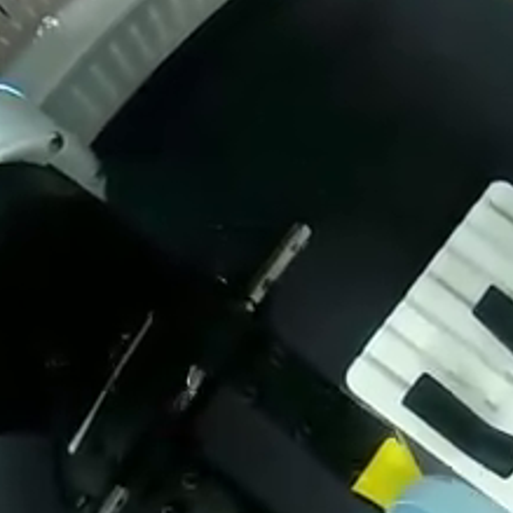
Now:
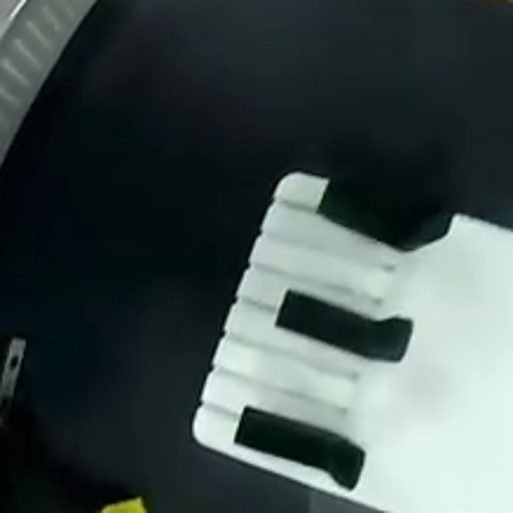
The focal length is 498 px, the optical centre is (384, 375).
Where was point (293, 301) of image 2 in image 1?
[494, 297]
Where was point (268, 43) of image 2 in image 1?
[499, 51]
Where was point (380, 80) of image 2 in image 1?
out of view
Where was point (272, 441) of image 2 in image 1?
[434, 413]
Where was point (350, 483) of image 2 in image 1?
[504, 471]
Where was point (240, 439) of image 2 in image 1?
[406, 401]
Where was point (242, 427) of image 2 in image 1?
[413, 391]
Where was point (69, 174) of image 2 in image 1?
[264, 83]
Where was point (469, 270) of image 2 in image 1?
out of view
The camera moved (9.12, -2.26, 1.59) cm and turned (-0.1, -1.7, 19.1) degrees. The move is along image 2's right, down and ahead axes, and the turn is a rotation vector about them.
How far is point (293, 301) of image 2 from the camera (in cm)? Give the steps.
Same point in image 1: (494, 297)
Lens distortion: small
Corrected for the turn = (494, 297) rotated by (0.1, 1.7, -19.1) degrees = (477, 261)
Parallax in x = 477 − 293 = 184 px
Pixels from centre = 477 − 384 = 93 px
Depth = (focal length × move right − pixels from centre × move ahead) ÷ parallax = (498 × 9.12 − 93 × 1.59) ÷ 184 = (4541.76 − 147.87) ÷ 184 = 4393.89 ÷ 184 = 23.9 cm
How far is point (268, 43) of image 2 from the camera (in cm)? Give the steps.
Same point in image 1: (499, 51)
Lens distortion: too large to triangulate
Estimated depth ≈ 28.2 cm
